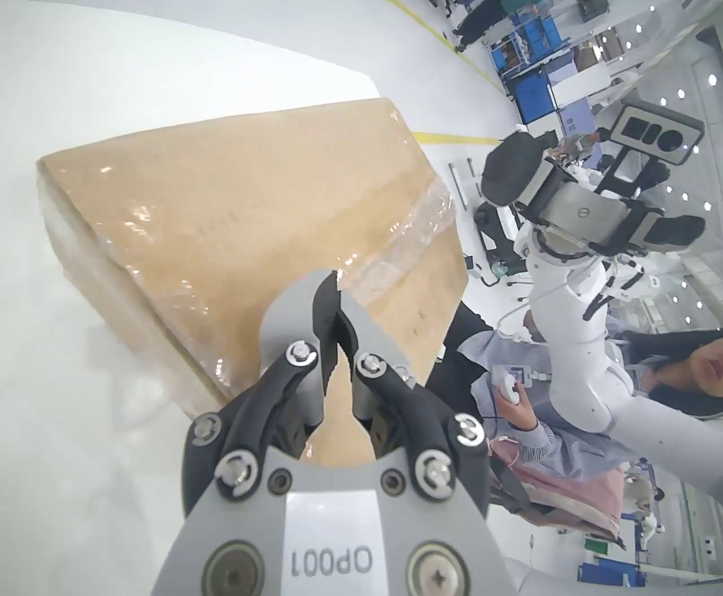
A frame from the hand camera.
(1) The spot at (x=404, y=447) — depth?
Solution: 66 mm
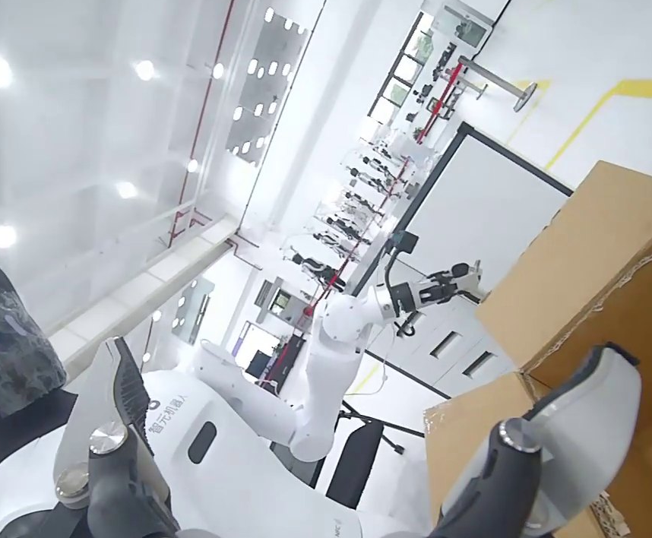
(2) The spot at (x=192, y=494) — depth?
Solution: 390 mm
